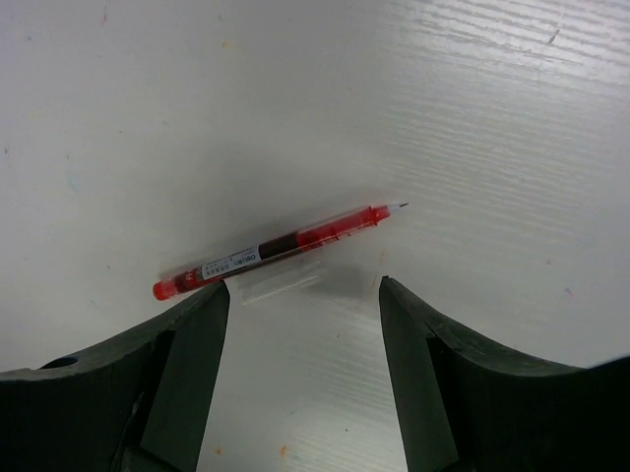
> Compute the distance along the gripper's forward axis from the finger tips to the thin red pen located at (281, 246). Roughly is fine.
3 centimeters
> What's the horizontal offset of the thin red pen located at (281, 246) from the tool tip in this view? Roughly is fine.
left by 1 centimeter
